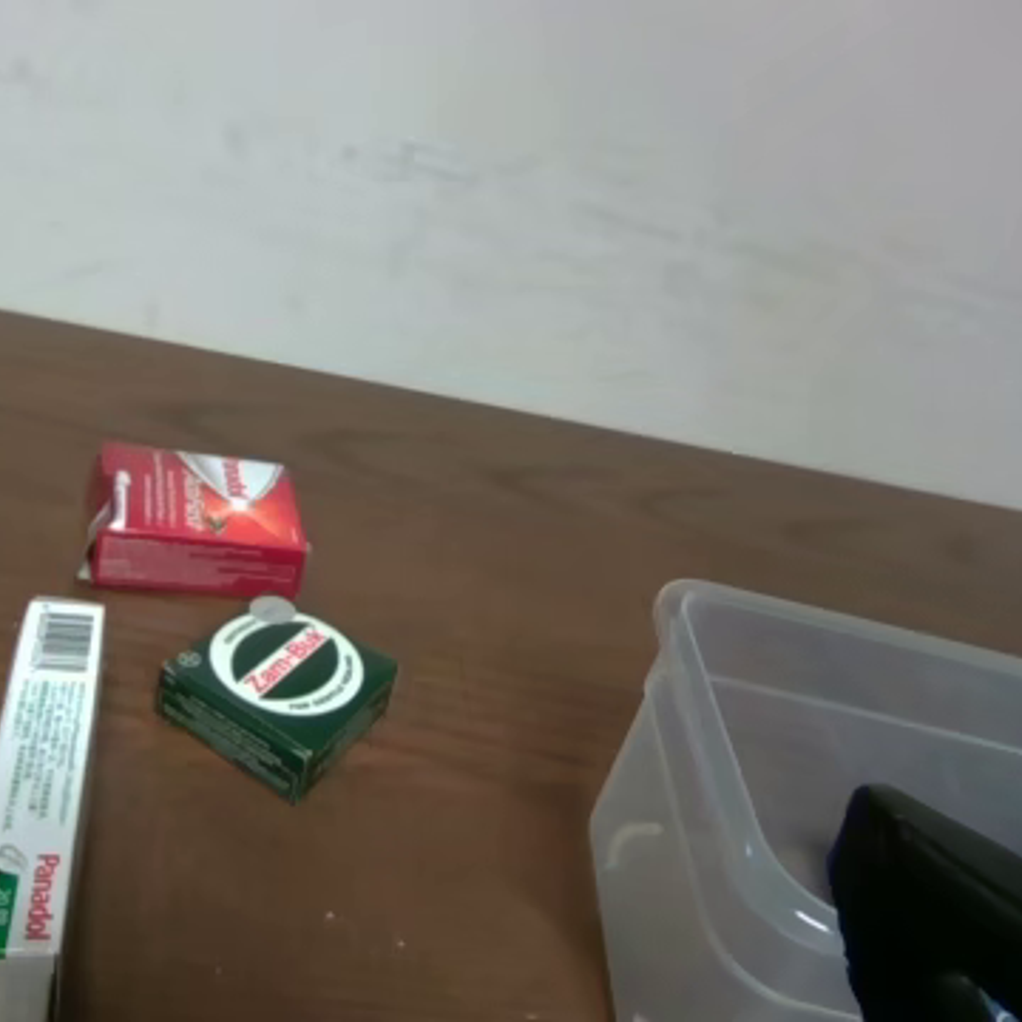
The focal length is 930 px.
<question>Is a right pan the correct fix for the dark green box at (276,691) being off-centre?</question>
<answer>No.</answer>
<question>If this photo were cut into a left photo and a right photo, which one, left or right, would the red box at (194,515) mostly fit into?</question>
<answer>Left.</answer>
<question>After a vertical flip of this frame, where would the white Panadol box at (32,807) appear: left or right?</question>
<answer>Left.</answer>
